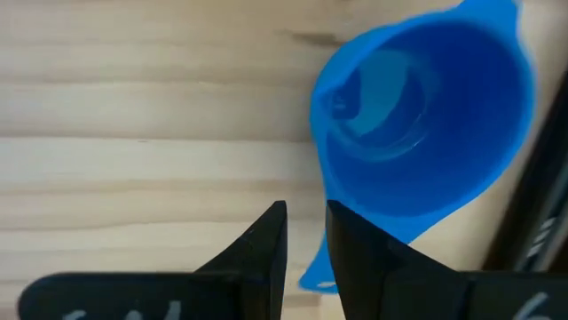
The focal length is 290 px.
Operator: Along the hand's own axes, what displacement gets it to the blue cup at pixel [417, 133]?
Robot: 64 mm to the right, 15 mm up and 55 mm forward to get there.
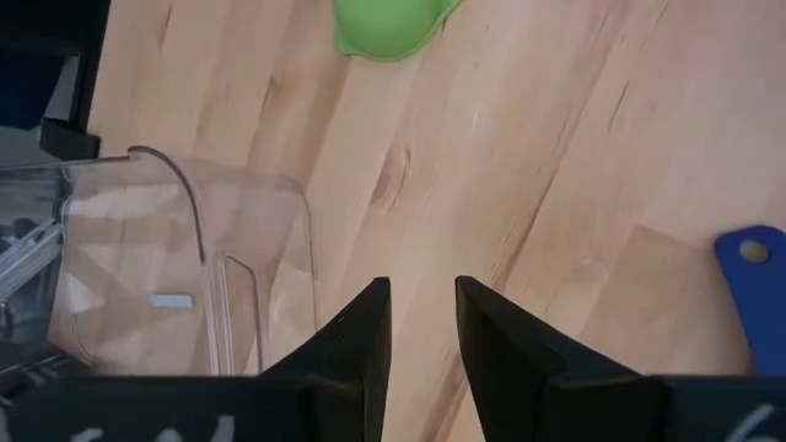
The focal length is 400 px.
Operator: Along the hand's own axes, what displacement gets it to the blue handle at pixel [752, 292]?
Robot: 157 mm to the right, 39 mm down and 64 mm forward to get there.
